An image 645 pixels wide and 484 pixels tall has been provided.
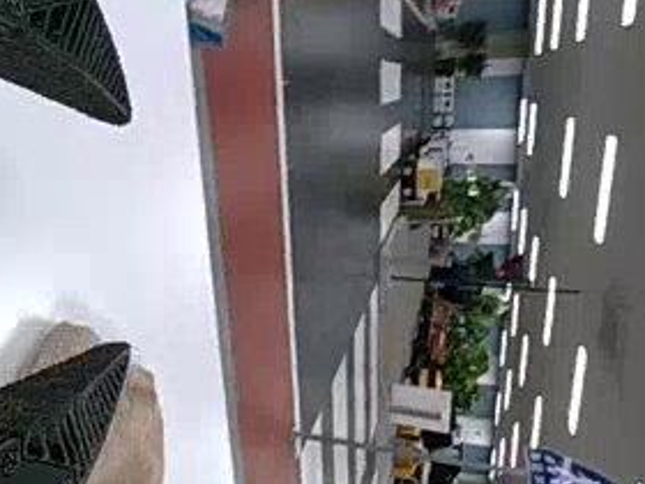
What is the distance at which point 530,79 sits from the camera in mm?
12356

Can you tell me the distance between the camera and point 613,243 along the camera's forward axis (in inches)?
213.21

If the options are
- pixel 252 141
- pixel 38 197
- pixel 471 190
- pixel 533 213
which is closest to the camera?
pixel 38 197

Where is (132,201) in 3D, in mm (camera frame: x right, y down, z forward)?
(-154, -33, 403)

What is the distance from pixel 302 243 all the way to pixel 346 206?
131.5 cm

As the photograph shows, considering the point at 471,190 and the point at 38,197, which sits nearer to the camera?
the point at 38,197

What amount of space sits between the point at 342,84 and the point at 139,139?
423.3 cm

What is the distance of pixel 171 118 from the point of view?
17.50 inches

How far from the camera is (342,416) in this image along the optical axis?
5.038 m

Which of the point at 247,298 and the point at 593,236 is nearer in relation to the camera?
the point at 247,298

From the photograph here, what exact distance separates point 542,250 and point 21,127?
34.653ft

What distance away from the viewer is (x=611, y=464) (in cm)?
513.6

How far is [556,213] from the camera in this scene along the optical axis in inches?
341.08

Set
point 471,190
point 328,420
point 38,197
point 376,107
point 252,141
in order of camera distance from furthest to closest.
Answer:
point 471,190
point 376,107
point 328,420
point 252,141
point 38,197

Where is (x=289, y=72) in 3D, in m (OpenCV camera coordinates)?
(-0.210, -1.064, 3.111)

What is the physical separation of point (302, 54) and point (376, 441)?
5765 millimetres

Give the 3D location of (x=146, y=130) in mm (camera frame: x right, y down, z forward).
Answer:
(-147, -93, 413)

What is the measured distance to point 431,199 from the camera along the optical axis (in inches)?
350.76

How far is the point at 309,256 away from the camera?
372.1cm

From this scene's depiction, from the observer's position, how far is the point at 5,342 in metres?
0.303

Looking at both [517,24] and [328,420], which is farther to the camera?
[517,24]

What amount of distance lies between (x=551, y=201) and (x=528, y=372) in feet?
11.443

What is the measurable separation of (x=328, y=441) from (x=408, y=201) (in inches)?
238.08
